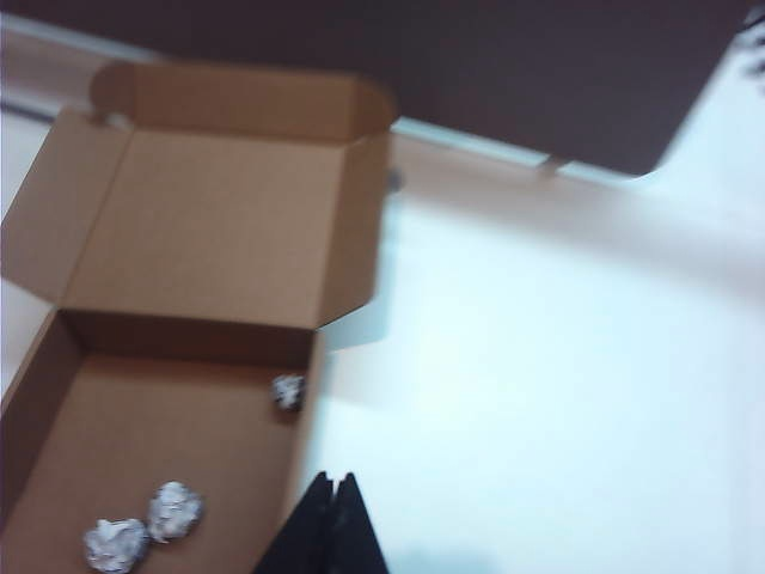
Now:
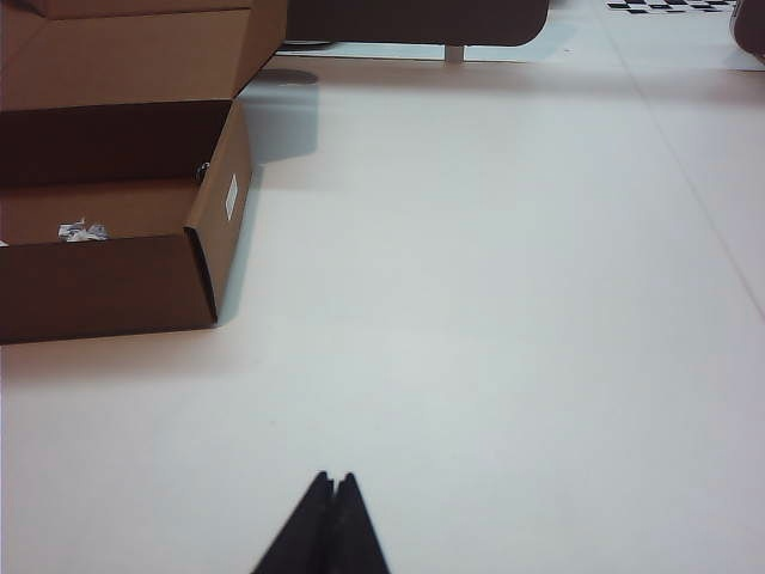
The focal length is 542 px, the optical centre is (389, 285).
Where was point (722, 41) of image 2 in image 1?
out of view
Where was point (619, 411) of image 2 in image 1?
out of view
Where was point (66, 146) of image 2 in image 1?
[153, 337]
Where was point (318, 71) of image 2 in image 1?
[406, 167]
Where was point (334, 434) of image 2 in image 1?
out of view
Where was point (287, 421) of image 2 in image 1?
out of view
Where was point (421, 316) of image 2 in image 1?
out of view
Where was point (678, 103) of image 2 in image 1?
out of view
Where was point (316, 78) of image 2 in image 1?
[402, 181]
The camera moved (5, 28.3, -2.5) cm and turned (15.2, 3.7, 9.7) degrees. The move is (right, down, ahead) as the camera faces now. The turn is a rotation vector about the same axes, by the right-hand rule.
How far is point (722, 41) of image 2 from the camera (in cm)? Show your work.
In image 1: out of view, so can't triangulate
Estimated depth ≈ 72.9 cm
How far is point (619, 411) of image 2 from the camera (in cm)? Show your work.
In image 1: out of view, so can't triangulate
Estimated depth ≈ 25.4 cm
